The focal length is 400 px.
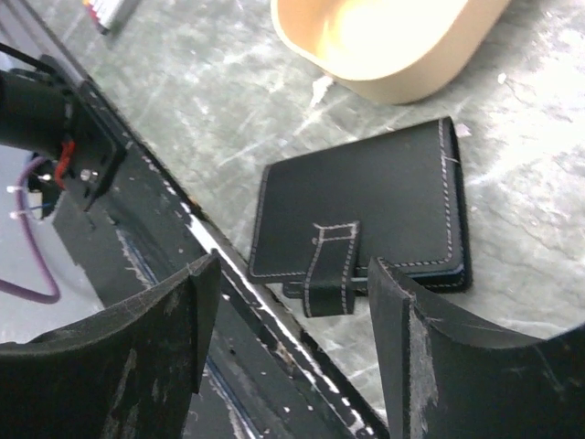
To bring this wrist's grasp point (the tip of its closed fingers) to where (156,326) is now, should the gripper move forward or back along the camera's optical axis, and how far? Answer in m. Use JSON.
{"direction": "back", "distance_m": 0.058}

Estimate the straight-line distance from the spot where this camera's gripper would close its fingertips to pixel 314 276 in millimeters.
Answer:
27

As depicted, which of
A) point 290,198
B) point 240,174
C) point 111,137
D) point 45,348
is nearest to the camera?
point 45,348

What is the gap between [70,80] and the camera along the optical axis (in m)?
0.403

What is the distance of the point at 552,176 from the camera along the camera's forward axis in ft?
0.534

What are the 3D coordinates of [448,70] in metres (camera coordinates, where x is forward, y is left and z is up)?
(0.174, -0.070, 0.067)

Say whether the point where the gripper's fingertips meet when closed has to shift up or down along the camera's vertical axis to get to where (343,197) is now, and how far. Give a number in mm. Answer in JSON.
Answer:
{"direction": "up", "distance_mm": 29}

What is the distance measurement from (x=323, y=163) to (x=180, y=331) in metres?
0.125

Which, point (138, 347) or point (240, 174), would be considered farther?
point (240, 174)

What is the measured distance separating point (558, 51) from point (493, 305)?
115 mm

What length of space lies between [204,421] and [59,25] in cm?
43.5

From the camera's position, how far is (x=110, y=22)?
36.1cm

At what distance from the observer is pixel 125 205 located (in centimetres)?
33.1

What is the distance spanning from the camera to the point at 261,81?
262mm

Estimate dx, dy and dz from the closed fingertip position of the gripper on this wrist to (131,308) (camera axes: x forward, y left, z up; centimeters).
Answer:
(-5.3, 3.9, -0.3)

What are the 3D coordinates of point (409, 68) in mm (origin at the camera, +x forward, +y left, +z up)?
(160, -48, 62)

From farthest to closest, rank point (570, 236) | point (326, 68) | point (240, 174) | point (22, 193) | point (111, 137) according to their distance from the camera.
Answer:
point (22, 193) > point (111, 137) > point (240, 174) > point (326, 68) > point (570, 236)

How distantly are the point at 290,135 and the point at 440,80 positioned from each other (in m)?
0.096

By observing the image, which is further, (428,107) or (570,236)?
(428,107)

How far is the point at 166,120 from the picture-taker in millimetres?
315

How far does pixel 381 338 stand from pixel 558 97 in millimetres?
132

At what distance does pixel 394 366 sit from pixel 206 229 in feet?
0.649

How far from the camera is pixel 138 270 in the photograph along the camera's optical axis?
30.5 centimetres

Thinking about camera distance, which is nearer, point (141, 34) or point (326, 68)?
point (326, 68)

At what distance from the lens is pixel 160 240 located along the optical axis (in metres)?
0.302

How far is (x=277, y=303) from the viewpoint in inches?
9.40

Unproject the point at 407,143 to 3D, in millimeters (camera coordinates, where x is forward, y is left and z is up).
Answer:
(183, -54, 36)
